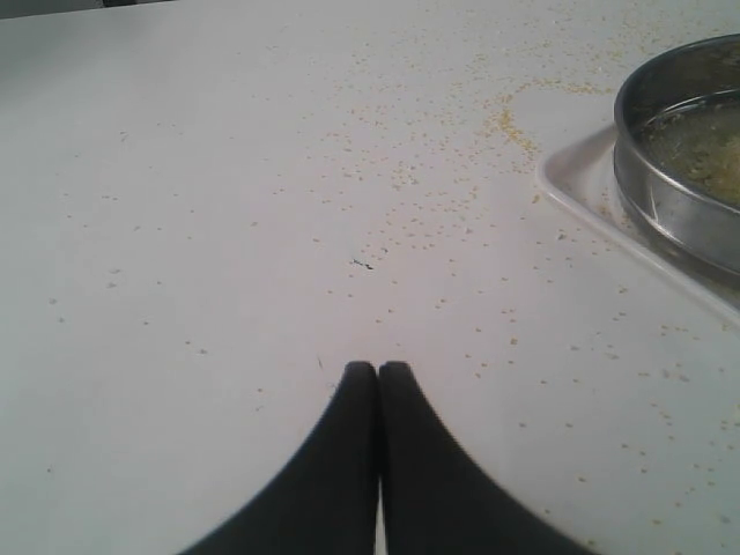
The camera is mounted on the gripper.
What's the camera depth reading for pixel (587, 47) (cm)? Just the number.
48.2
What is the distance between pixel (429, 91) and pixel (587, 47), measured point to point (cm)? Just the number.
14.4
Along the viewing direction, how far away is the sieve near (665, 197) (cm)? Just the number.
27.5
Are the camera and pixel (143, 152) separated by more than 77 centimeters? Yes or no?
no
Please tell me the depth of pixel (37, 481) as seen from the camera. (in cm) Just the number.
25.1
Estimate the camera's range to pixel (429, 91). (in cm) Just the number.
45.8
